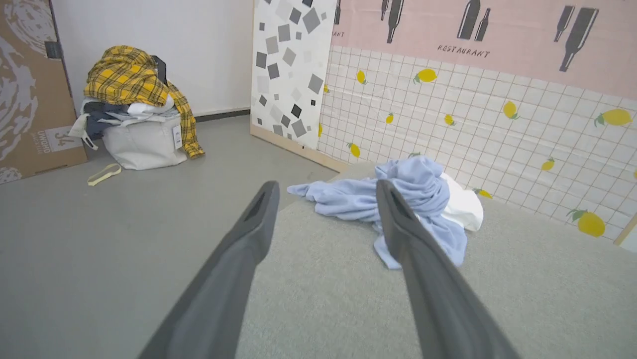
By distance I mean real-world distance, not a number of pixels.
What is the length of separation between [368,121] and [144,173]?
1.091m

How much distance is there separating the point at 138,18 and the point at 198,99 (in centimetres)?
54.6

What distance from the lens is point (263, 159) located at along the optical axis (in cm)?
136.4

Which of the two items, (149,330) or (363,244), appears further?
(149,330)

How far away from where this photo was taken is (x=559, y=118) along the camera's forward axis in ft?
2.476

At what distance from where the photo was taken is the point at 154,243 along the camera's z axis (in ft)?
2.582

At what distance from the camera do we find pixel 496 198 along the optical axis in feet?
3.037

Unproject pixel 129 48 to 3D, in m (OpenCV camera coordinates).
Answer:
(-0.815, -0.522, 1.001)

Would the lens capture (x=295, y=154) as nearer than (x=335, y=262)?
No

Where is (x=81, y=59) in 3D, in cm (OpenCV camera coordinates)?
(-115.9, -53.6, 111.4)

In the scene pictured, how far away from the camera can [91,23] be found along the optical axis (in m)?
1.085

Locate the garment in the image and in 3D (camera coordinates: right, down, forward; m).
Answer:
(413, 194), at (0.136, 0.036, 0.350)

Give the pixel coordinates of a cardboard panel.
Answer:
(27, 89)

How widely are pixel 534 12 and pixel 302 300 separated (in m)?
1.033

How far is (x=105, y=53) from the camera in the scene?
102.1 centimetres

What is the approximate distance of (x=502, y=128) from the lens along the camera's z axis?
0.850 m

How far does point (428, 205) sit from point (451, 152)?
72.0 cm

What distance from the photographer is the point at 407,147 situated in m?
1.064

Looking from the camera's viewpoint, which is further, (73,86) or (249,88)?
(249,88)
